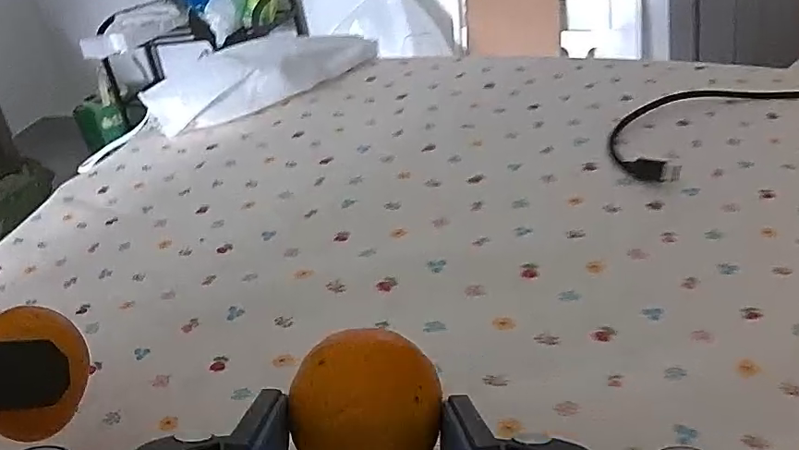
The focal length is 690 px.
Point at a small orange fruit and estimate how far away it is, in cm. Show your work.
Position in the image: (367, 393)
Edges: (288, 409), (440, 409)
Span in the image = 440 - 288 = 152 px
Actual span ≈ 2.9 cm
Distance from the camera = focal length * actual span / span in the image = 690 * 2.9 / 152 = 13.2 cm
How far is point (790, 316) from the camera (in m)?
0.214
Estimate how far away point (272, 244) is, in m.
0.317
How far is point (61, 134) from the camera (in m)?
2.488
